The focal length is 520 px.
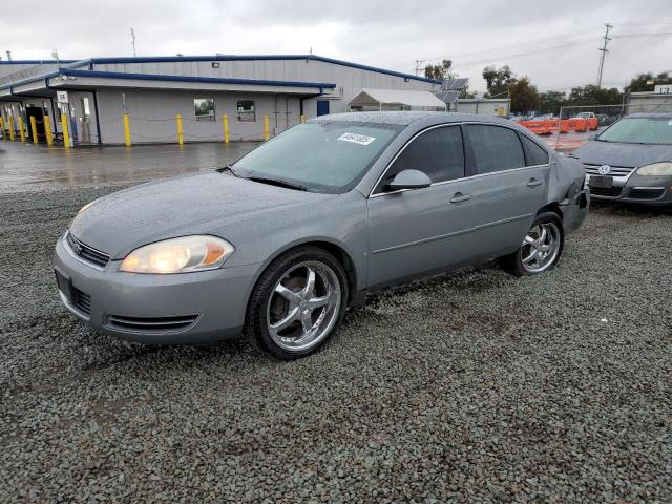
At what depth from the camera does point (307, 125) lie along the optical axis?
454 centimetres

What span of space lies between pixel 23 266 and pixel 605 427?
508 cm

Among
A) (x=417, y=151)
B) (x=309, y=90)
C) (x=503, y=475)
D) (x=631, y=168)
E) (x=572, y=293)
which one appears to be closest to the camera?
(x=503, y=475)

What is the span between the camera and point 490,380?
3043mm

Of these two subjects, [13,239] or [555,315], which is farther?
[13,239]

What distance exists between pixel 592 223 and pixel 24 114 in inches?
1377

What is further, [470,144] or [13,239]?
[13,239]

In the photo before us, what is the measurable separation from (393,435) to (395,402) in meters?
0.29

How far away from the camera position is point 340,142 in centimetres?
397

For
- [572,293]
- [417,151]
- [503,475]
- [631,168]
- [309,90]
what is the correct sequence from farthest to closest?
1. [309,90]
2. [631,168]
3. [572,293]
4. [417,151]
5. [503,475]

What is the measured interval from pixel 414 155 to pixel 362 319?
50.4 inches

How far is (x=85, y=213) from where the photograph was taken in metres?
3.48

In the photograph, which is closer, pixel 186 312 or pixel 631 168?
pixel 186 312

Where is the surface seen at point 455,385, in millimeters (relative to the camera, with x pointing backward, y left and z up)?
(-2975, -687, -771)

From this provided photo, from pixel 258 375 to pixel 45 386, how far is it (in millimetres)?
1172

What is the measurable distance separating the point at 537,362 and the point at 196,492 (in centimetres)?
219

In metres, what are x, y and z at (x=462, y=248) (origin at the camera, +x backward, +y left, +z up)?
(-4.16, -1.02, 0.03)

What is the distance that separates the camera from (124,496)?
6.89 feet

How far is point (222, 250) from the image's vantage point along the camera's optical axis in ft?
9.39

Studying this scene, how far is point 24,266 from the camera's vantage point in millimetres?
5023

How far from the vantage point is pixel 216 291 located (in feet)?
9.27

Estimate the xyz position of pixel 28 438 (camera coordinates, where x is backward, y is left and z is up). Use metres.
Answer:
(-2.44, 1.45, -0.88)

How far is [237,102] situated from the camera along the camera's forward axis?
99.2ft
